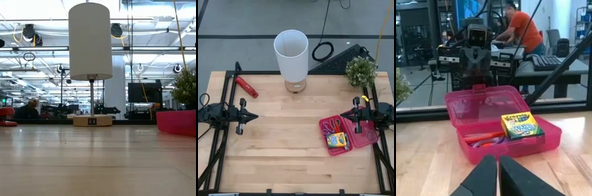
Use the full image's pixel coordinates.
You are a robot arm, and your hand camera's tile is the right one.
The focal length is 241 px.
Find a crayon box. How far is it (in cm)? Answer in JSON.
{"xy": [521, 125], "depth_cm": 53.1}
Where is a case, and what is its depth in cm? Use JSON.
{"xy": [496, 126], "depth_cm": 61.0}
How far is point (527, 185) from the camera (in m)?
0.074
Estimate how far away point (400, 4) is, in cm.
444.6
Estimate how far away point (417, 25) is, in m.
4.524
